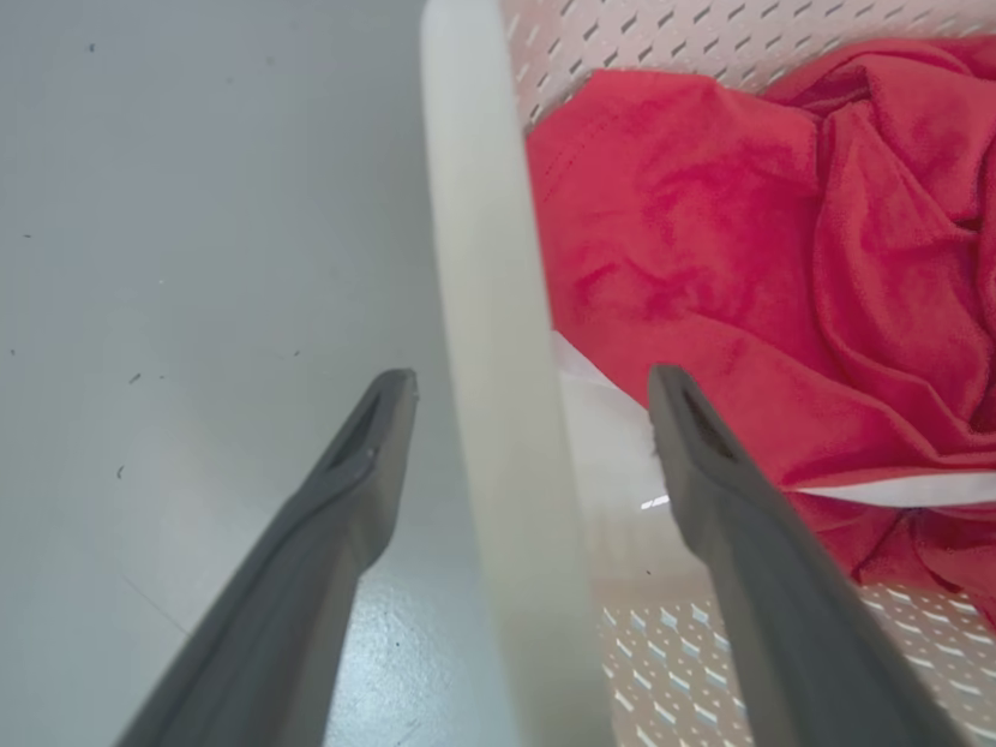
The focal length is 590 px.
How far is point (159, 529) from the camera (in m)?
0.226
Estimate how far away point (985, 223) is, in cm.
17.1
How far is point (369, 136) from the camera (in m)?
0.243
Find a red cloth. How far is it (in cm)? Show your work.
Pixel: (882, 240)
Endpoints: (853, 47), (890, 582)
Size in the image = √((890 - 853)² + (582 - 47)²) = 536 px
True size ≈ 17.5 cm
Distance = focal length · true size / size in the image = 590 · 17.5 / 536 = 19.3 cm
